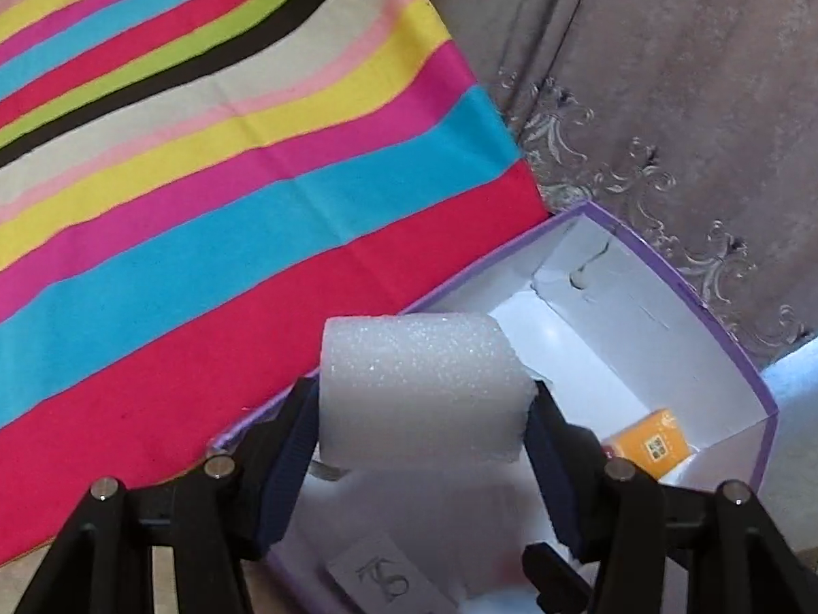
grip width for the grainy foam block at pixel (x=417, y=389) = 5.8 cm
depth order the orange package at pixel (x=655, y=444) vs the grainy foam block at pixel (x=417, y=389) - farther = the orange package
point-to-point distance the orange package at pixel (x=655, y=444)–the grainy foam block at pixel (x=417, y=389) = 29.1 cm
